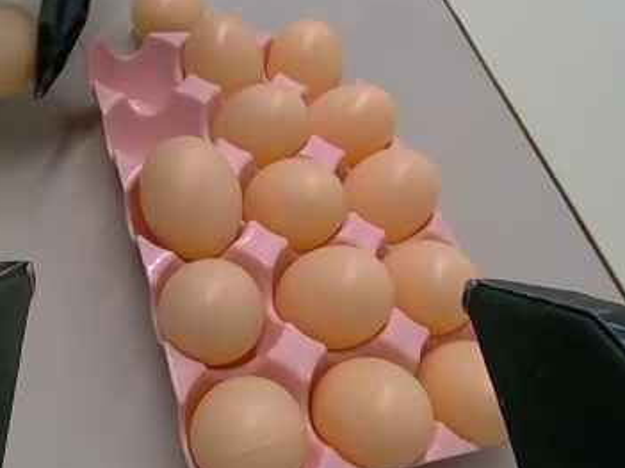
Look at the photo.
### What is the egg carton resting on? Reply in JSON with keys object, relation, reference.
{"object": "egg carton", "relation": "on", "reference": "grey surface"}

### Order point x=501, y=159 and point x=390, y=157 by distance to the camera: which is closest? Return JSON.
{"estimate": "point x=390, y=157"}

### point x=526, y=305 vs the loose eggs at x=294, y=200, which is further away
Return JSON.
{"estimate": "loose eggs at x=294, y=200"}

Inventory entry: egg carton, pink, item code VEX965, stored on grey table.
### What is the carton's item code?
The carton's item code is VEX965.

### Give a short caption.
Brown eggs in a pink carton

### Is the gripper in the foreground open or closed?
It's open

